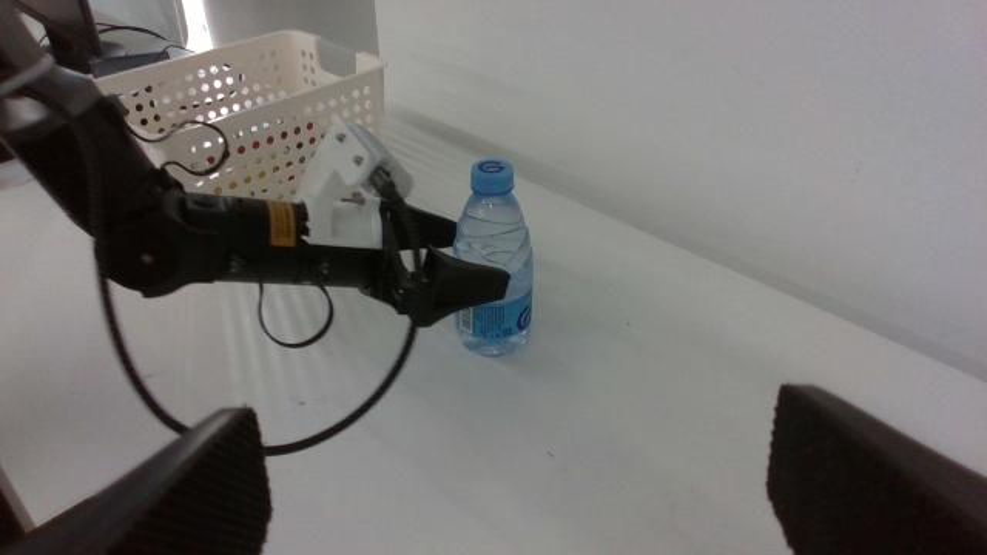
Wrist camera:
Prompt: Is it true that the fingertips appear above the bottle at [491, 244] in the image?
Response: no

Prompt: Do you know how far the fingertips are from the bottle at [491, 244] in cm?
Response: 40.8

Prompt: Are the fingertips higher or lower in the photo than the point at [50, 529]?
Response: higher

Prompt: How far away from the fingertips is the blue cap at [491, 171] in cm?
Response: 40.8

